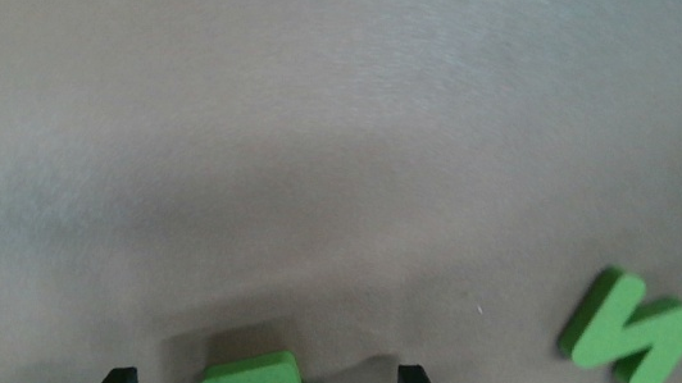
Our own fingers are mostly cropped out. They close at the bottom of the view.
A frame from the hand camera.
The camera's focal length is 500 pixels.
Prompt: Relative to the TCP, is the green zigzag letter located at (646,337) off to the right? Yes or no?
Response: Yes.

